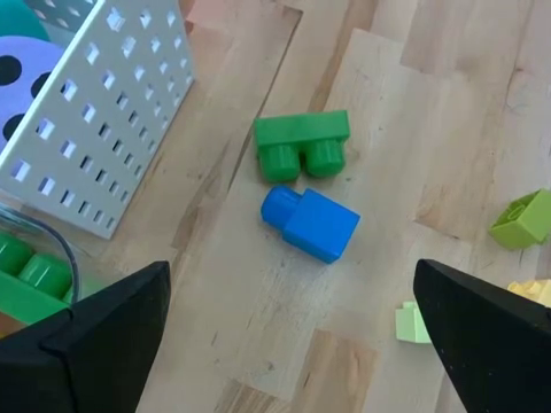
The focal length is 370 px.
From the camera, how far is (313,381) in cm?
23.5

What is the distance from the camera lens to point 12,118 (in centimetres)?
18.1

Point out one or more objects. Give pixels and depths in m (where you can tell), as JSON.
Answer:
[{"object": "blue brick", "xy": [311, 223], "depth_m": 0.230}, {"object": "lime brick", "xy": [526, 217], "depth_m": 0.239}, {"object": "green brick", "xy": [302, 143], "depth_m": 0.248}, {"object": "yellow brick", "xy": [542, 296]}]

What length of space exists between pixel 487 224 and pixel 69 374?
28.1 cm

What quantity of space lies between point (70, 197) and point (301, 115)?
148 millimetres

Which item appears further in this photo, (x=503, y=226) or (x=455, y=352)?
(x=503, y=226)

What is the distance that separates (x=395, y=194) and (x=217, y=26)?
0.194 m

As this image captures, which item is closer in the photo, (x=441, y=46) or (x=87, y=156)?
(x=87, y=156)

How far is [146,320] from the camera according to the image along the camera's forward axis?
0.087 meters

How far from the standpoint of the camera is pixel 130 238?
0.828 feet

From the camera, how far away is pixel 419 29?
0.312m

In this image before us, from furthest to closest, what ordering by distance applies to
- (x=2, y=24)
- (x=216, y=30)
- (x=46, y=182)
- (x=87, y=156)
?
(x=216, y=30), (x=2, y=24), (x=87, y=156), (x=46, y=182)

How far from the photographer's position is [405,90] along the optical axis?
0.296 metres

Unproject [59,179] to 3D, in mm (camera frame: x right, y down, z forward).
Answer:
(-103, -13, 172)

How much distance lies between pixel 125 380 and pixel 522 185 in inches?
11.78

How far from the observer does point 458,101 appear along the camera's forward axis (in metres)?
0.295

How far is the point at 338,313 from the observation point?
247 millimetres

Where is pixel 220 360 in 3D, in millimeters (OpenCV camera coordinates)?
(-35, 99, 235)
